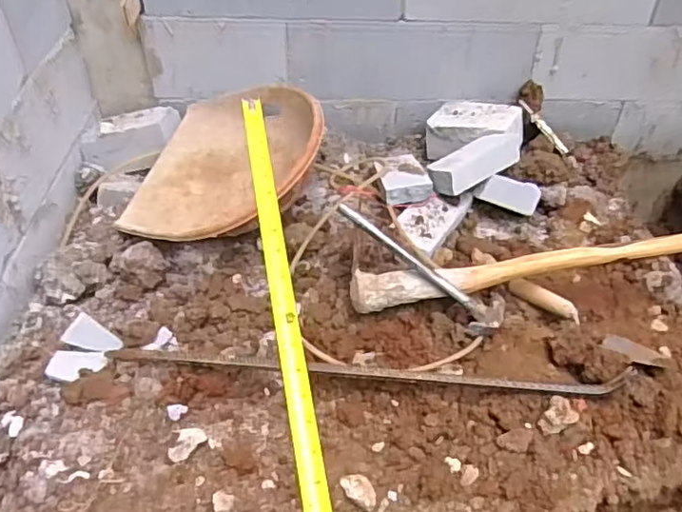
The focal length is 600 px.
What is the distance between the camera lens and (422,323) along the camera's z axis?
1020 millimetres

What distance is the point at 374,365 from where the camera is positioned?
957mm

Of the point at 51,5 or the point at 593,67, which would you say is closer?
the point at 51,5

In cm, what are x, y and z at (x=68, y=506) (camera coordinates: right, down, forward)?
(-35.3, 32.6, 81.1)

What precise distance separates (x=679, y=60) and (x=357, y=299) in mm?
1102

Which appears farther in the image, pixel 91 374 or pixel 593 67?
pixel 593 67

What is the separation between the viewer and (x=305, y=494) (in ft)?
1.632

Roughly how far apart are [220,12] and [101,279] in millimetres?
636

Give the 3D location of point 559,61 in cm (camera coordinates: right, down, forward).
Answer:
(53.2, -47.3, 143.1)

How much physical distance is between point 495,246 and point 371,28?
23.11 inches

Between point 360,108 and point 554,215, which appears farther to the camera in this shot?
point 360,108

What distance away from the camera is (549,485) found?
78.8cm

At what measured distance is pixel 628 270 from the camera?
1163 mm

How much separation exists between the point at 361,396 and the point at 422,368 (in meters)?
0.105

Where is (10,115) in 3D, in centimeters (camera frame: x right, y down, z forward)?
(-57.3, -24.5, 109.5)

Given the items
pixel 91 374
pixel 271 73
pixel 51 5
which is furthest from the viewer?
pixel 271 73

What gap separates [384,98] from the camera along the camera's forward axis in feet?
4.909

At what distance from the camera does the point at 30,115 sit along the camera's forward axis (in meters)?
1.166

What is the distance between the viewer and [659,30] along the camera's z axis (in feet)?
4.622

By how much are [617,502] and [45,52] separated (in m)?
1.291

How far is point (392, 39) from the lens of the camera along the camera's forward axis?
1.403 m

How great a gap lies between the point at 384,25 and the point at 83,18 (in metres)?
0.659

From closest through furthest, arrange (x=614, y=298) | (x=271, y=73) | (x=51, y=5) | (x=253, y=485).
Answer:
(x=253, y=485) → (x=614, y=298) → (x=51, y=5) → (x=271, y=73)
